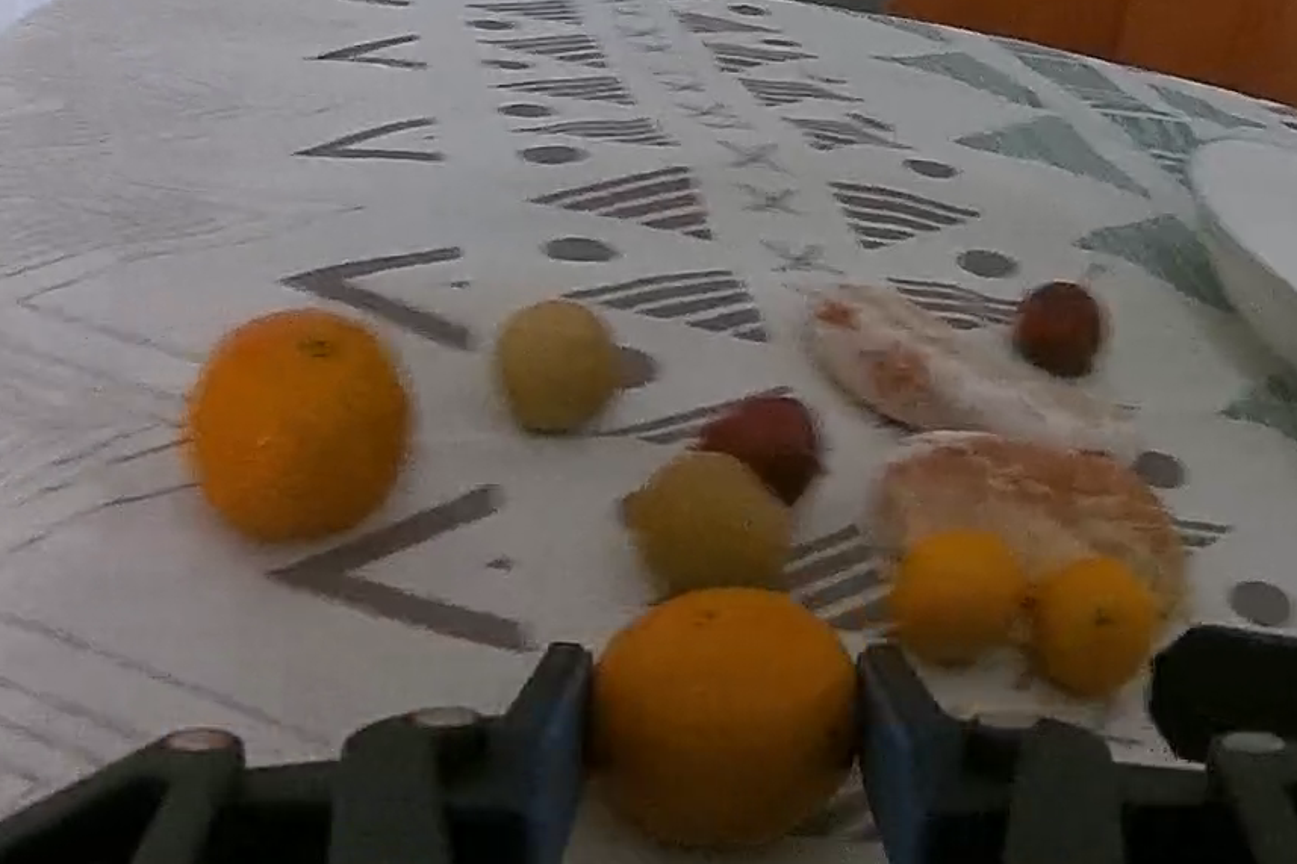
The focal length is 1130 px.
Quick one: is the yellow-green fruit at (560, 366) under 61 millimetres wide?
Yep
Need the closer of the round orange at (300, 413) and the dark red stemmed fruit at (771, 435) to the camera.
the round orange
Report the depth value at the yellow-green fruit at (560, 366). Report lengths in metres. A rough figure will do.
Somewhere near 0.22 metres.
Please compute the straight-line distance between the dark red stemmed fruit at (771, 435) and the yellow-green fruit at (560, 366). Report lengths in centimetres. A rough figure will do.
Close to 4 centimetres.
